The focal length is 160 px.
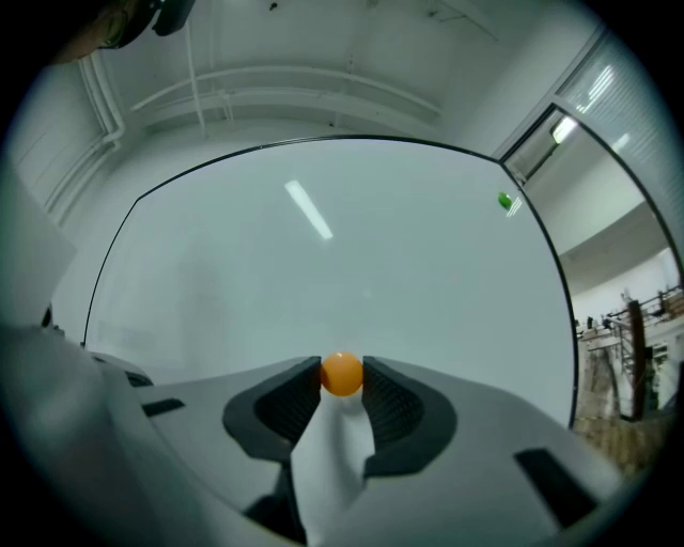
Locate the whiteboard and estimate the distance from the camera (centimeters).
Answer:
[322, 268], 15.6 centimeters

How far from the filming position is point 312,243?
168mm

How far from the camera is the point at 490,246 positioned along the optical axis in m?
0.16

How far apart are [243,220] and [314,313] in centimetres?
15.9

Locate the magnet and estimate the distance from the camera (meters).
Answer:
(342,377), 0.098 meters

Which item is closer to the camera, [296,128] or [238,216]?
[238,216]

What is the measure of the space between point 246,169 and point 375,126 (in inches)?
73.11

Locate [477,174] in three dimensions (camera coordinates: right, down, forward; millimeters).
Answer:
(245, -184, 217)

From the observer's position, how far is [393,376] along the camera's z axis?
73 mm

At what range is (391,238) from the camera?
167 millimetres

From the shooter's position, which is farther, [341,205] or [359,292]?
[341,205]

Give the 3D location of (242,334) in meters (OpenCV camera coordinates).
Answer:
(-0.097, 0.057, 0.134)

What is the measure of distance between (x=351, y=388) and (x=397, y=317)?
70 mm

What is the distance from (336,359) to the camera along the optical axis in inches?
4.00

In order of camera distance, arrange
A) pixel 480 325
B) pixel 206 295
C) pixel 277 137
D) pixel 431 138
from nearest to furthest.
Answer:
1. pixel 480 325
2. pixel 206 295
3. pixel 277 137
4. pixel 431 138

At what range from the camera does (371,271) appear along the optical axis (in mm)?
153

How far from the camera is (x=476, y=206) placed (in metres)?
0.18

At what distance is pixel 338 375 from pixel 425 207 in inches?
8.10

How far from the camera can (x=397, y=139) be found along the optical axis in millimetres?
259
